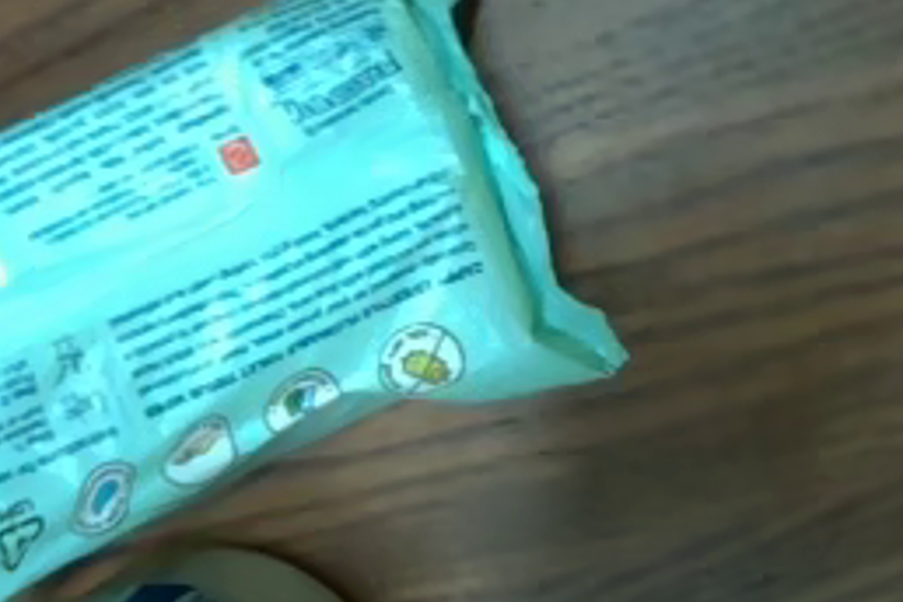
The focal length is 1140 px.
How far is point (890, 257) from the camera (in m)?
0.20
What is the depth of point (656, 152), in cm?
19.6
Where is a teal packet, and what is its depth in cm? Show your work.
Position in the image: (225, 260)
Endpoints: (105, 81), (269, 456)
Span in pixels = sqrt((269 - 105)^2 + (456 - 81)^2) = 409 px
Physical span: about 6.4 cm
Depth = focal length * physical span / span in pixels = 1140 * 6.4 / 409 = 17.8 cm
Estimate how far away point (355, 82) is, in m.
0.17
